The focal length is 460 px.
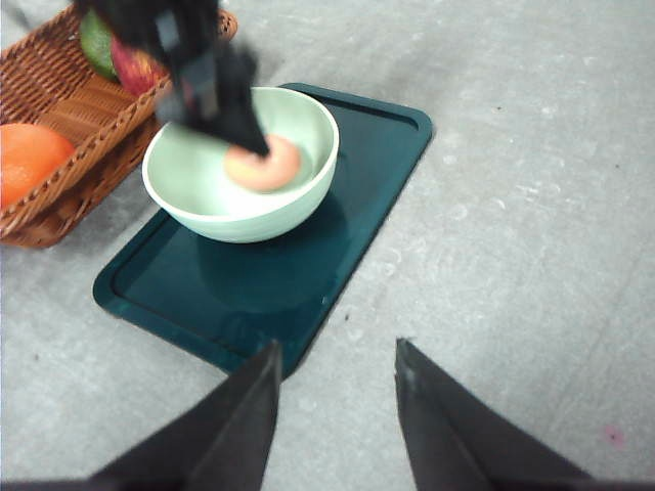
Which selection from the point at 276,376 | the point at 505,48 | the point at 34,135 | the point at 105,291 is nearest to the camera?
the point at 276,376

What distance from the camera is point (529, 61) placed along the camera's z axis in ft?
1.45

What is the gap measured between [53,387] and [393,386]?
211 millimetres

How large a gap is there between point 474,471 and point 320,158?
11.16 inches

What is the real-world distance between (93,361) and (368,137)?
0.27 metres

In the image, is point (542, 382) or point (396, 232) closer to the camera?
point (542, 382)

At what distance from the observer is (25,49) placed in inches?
16.50

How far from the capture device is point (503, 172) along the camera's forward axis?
14.25 inches

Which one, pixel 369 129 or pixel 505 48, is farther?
pixel 505 48

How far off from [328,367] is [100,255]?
19.8 cm

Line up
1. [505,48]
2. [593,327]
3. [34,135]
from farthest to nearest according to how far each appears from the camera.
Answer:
1. [505,48]
2. [34,135]
3. [593,327]

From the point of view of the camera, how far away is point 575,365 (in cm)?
26.8

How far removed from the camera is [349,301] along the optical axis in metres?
0.31

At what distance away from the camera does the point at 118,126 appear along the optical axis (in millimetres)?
345

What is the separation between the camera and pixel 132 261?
34.0cm

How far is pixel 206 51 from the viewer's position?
248 mm

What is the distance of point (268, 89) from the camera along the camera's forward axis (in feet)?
1.13

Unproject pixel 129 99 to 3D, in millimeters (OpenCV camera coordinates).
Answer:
(-202, -142, 455)

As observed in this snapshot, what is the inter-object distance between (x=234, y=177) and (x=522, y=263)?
21.4 cm

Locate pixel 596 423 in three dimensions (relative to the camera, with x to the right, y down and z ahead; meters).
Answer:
(0.139, 0.096, 0.248)

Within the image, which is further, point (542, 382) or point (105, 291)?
point (105, 291)

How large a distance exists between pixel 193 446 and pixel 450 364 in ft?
0.73

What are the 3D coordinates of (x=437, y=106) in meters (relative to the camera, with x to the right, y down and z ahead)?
(0.091, -0.123, 0.416)
